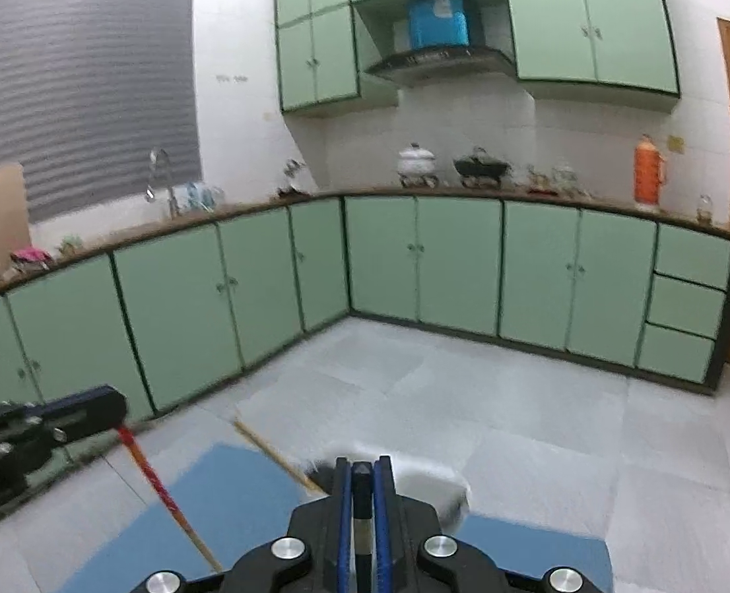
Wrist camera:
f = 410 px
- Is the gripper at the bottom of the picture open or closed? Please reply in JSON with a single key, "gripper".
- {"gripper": "closed"}
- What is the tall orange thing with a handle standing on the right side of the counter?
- A thermos flask
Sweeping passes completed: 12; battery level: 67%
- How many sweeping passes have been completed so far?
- 12 passes
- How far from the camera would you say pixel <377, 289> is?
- 2.36 m
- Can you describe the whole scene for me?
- This is a kitchen with pale green cabinets along two walls, a long countertop holding pots and other items, and a range hood above. The floor has light grey tiles, with a blue mat and a white container near the robot's gripper. Another dark arm-like part reaches in from the left, next to a stick that is partly red.
